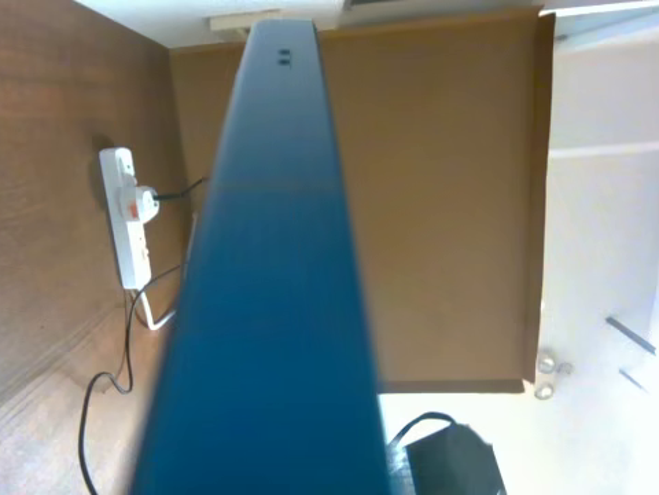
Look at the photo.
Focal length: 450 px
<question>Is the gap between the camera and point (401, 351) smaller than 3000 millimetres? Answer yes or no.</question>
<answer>yes</answer>
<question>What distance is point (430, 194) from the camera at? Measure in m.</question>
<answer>Its depth is about 1.006 metres.</answer>
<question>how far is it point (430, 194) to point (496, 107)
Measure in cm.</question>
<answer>Approximately 22.3 centimetres.</answer>
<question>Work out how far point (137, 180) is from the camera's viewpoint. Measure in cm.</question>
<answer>It's about 72.5 centimetres away.</answer>
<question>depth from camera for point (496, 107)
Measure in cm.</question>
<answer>It's roughly 97.3 centimetres from the lens.</answer>
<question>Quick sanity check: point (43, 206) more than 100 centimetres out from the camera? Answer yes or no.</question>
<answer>no</answer>
